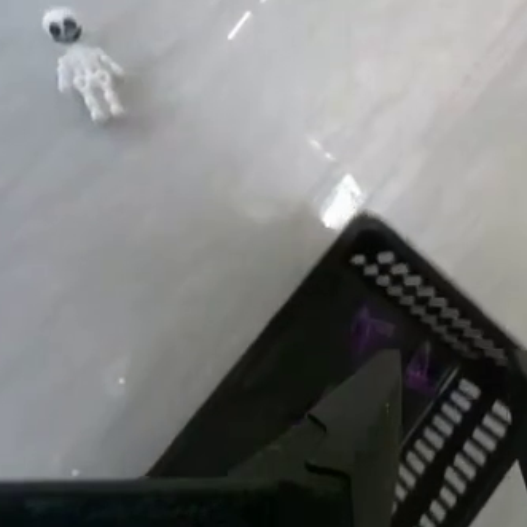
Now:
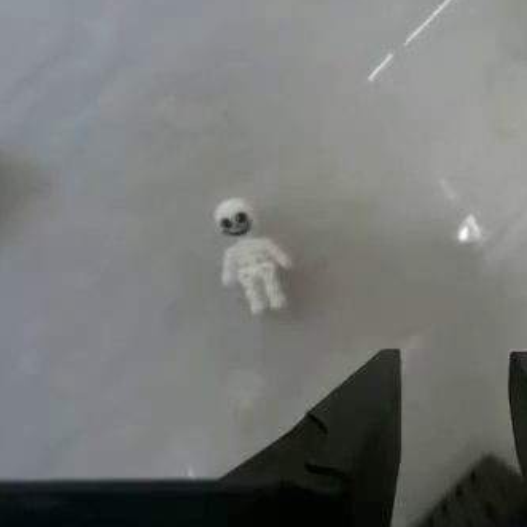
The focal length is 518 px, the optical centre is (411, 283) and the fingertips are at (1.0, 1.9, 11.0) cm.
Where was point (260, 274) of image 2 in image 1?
[97, 82]
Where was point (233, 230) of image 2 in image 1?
[62, 36]
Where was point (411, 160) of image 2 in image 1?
out of view
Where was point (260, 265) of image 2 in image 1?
[95, 73]
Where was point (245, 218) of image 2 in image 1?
[75, 26]
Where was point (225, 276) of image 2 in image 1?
[60, 83]
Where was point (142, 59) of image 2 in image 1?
out of view
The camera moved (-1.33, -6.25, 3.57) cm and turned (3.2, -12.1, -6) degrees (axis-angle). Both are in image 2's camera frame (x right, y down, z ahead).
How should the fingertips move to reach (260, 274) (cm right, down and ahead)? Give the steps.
Same point in image 1: (97, 82)
Lens distortion: small
Without the rotation = (97, 82) rotated by (-3.2, 12.1, 6) degrees = (254, 108)
Disparity in y = 108 - 274 = -166 px
Pixels from centre = 108 - 283 = -175 px
Depth = (focal length · move down - pixels from centre · move ahead) / disparity = (518 · (-6.25) - (-175) · 3.57) / (-166) = (-3237.5 - (-624.75)) / (-166) = -2612.75 / (-166) = 15.7 cm
Right of the camera = (x - centre x) · depth / focal length = (260 - 411) · 15.7 / 518 = -4.6 cm
Down from the camera = (y - centre y) · depth / focal length = (274 - 283) · 15.7 / 518 = -0.3 cm
Offset = (right, down, depth) - fingertips = (-4.6, -0.3, 15.7) - (1.0, 1.9, 11.0) = (-5.6, -2.2, 4.7) cm
Between the fingers? no
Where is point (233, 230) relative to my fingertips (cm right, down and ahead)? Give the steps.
Same point in image 1: (62, 36)
Lens distortion: small
Without the rotation = (62, 36) rotated by (-3.2, 12.1, 6) degrees = (231, 68)
Disparity in y = 68 - 230 = -162 px
Pixels from centre = 68 - 283 = -215 px
Depth = (focal length · move down - pixels from centre · move ahead) / disparity = (518 · (-6.25) - (-215) · 3.57) / (-162) = (-3237.5 - (-767.55)) / (-162) = -2469.95 / (-162) = 15.2 cm
Right of the camera = (x - centre x) · depth / focal length = (233 - 411) · 15.2 / 518 = -5.2 cm
Down from the camera = (y - centre y) · depth / focal length = (230 - 283) · 15.2 / 518 = -1.6 cm
Offset = (right, down, depth) - fingertips = (-5.2, -1.6, 15.2) - (1.0, 1.9, 11.0) = (-6.2, -3.5, 4.2) cm
Between the fingers? no
